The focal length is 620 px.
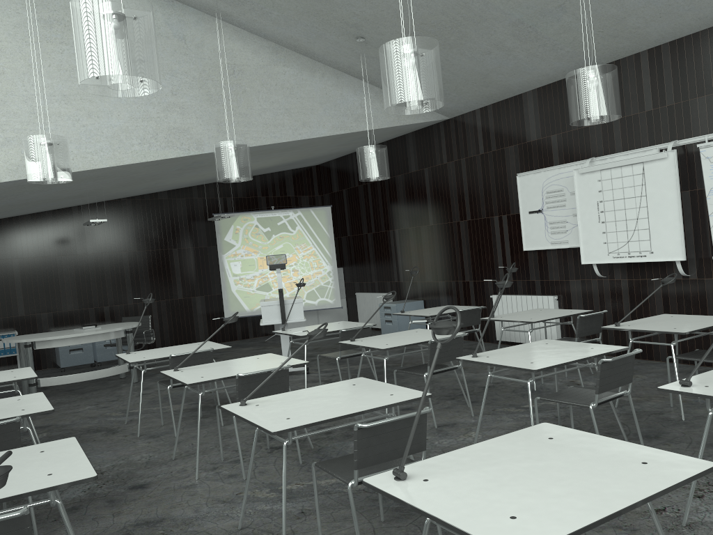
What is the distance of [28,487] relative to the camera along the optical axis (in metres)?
2.26

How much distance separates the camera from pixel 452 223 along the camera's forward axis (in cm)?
910

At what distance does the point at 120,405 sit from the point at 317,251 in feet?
15.9

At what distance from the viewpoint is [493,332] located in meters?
8.62

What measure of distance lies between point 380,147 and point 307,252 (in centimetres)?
407

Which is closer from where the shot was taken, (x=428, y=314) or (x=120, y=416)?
(x=120, y=416)

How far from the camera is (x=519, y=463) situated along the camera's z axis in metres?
2.10

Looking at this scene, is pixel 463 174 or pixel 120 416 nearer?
pixel 120 416

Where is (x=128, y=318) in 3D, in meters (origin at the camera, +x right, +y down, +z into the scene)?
(-3.43, 0.77, 9.30)

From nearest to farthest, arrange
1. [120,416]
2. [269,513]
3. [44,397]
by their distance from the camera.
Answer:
[269,513] < [44,397] < [120,416]

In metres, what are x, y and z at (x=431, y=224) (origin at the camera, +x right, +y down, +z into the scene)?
(1.15, -0.66, 9.52)

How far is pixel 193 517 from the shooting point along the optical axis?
3510 millimetres

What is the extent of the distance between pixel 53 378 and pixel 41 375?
7.43 ft

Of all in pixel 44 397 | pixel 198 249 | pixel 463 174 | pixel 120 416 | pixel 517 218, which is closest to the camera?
pixel 44 397

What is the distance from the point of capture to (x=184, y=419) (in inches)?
227

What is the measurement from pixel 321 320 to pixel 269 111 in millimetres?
5054

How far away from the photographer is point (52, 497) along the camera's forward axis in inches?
94.2

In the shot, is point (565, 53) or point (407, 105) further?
point (565, 53)

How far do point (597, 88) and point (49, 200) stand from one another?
7.15 m

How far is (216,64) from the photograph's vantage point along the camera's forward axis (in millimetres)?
7158

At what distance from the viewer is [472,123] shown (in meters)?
8.60

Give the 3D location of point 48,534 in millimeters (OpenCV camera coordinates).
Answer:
(-1718, 1489, 3442)

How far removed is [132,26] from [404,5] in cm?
425
